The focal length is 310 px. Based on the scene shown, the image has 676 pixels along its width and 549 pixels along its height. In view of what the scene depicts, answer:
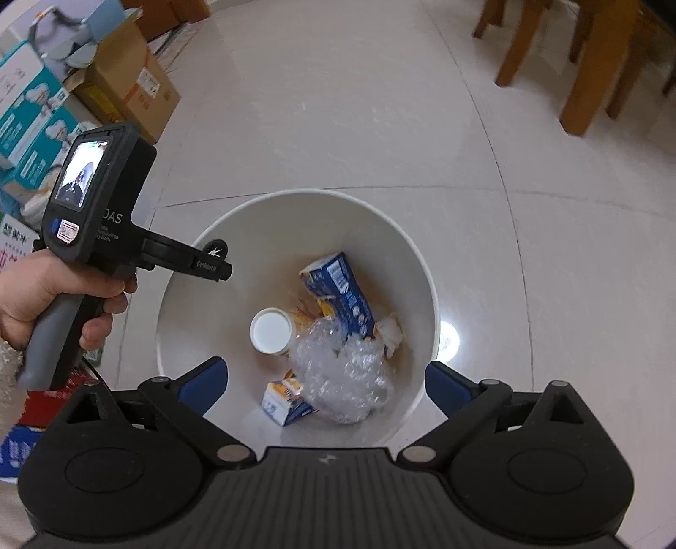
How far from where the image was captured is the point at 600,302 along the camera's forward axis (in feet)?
1.414

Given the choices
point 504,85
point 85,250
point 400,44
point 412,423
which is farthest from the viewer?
point 400,44

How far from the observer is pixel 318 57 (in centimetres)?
77.4

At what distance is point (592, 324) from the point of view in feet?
1.390

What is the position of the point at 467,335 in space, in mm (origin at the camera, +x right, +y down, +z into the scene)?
(218, 63, 467)

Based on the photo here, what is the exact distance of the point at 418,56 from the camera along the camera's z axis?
0.715m

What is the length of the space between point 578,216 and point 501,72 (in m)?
0.446

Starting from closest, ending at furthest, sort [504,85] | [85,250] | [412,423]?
[85,250]
[412,423]
[504,85]

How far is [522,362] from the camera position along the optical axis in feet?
1.430

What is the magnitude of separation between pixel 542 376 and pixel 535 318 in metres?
0.097

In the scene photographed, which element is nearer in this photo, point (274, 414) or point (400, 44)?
point (274, 414)

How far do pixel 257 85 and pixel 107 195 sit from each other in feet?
2.744

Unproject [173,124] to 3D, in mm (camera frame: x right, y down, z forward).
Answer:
(-459, -507, 780)

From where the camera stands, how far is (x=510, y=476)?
4.7 centimetres

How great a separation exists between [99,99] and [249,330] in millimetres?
757

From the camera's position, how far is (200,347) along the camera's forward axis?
0.306 meters

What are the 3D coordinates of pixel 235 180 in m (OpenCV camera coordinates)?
(-0.199, -0.248, 0.645)

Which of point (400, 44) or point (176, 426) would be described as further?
point (400, 44)

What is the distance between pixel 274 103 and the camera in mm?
717

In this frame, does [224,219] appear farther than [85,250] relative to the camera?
Yes

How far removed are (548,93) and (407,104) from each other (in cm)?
46.0

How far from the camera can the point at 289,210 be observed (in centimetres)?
30.0

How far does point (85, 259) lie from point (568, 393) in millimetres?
221
